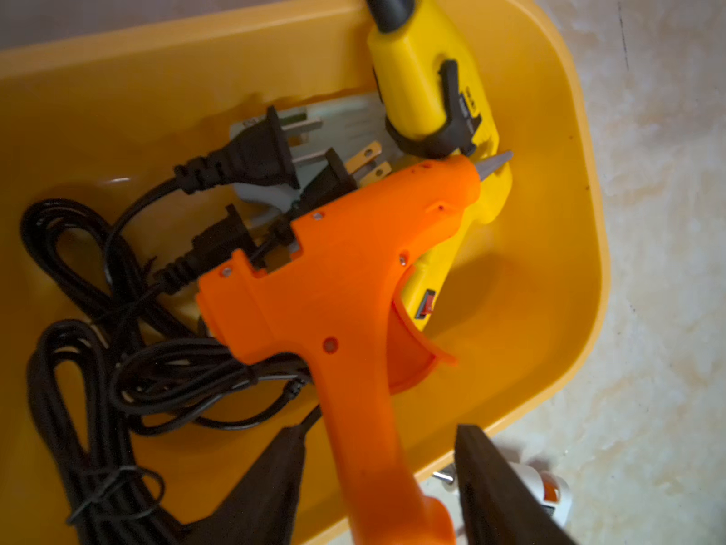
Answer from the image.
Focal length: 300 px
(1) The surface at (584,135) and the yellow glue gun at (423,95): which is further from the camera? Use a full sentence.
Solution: Of the surface at (584,135) and the yellow glue gun at (423,95), the one sitting further away is the surface at (584,135).
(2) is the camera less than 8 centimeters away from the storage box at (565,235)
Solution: No
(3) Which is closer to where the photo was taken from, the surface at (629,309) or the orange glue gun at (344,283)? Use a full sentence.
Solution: Measured from the camera, the closer of the surface at (629,309) and the orange glue gun at (344,283) is the orange glue gun at (344,283).
